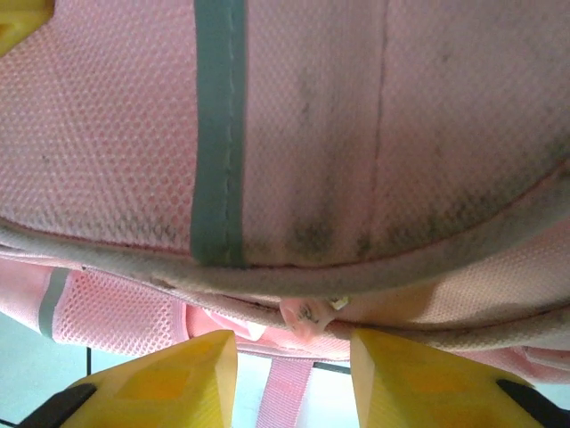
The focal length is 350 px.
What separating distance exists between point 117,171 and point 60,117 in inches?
0.78

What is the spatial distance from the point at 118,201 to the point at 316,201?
0.046 metres

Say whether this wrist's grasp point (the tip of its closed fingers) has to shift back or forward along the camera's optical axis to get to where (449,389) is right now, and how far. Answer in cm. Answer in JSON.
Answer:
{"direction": "back", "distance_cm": 3.1}

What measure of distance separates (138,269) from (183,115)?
0.037m

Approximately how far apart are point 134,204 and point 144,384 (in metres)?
0.039

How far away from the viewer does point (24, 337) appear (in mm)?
269

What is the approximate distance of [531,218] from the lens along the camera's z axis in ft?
0.232

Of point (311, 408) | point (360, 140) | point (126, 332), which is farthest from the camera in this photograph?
point (311, 408)

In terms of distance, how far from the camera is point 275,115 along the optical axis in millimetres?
75

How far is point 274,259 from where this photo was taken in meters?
0.081

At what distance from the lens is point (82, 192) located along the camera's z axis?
0.083m

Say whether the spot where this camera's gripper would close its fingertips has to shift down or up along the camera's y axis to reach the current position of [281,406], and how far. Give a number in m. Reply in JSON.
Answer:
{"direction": "down", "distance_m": 0.077}

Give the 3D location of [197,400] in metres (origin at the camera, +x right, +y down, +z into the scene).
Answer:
(-0.015, 0.032, 0.060)

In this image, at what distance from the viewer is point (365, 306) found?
93 mm

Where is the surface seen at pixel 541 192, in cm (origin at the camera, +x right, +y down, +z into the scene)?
(5.1, -0.5, 7.0)

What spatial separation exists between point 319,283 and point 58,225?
0.063 m

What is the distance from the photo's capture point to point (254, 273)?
80 mm

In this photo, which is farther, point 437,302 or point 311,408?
point 311,408

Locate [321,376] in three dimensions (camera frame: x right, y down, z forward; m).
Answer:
(0.021, 0.090, 0.198)

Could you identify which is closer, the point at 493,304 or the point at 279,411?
the point at 493,304

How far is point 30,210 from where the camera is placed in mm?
84

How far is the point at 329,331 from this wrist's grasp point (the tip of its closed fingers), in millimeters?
13

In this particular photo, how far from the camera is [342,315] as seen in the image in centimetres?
9.5

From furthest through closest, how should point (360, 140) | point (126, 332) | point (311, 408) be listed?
point (311, 408) → point (126, 332) → point (360, 140)

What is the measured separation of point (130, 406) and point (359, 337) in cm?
5.0

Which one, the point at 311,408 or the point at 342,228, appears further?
the point at 311,408

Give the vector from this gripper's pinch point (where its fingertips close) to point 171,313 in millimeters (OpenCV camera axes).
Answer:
(-43, 0, 34)
